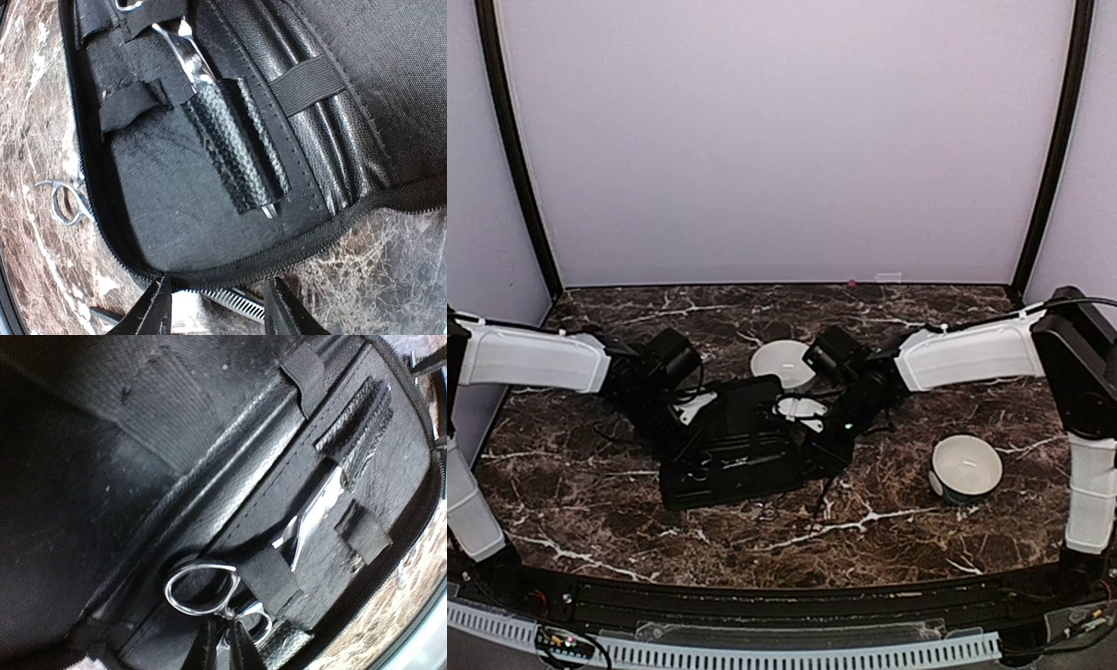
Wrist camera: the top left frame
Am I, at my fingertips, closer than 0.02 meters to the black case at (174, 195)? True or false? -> false
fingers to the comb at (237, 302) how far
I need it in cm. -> I estimate 1.8 centimeters.
